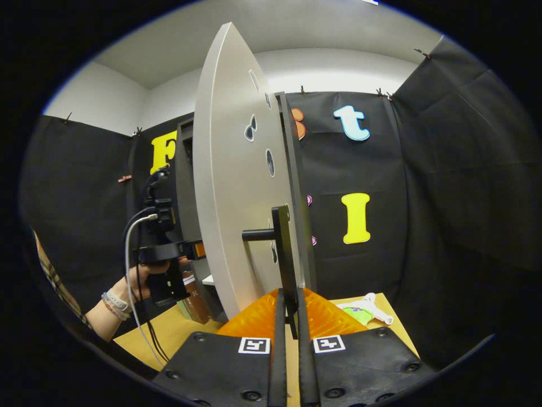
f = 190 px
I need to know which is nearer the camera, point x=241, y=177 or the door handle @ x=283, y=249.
The door handle @ x=283, y=249
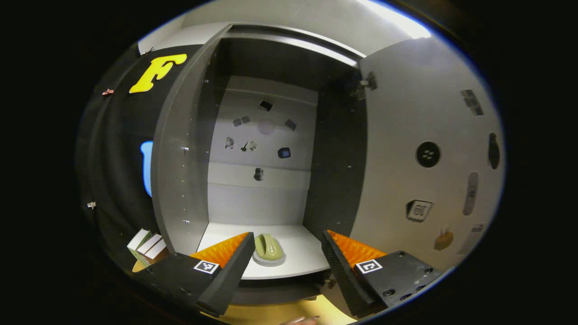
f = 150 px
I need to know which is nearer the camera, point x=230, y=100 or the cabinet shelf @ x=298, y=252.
The cabinet shelf @ x=298, y=252
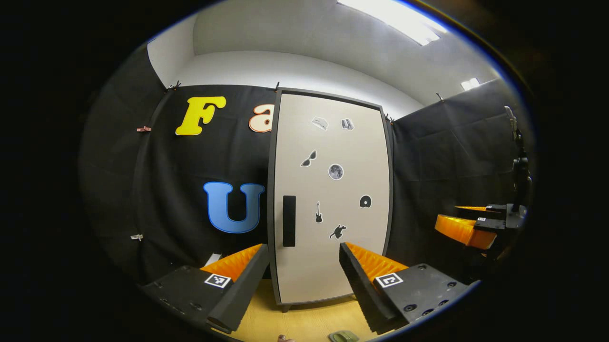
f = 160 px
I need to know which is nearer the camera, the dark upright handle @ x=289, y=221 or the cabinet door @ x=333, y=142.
The dark upright handle
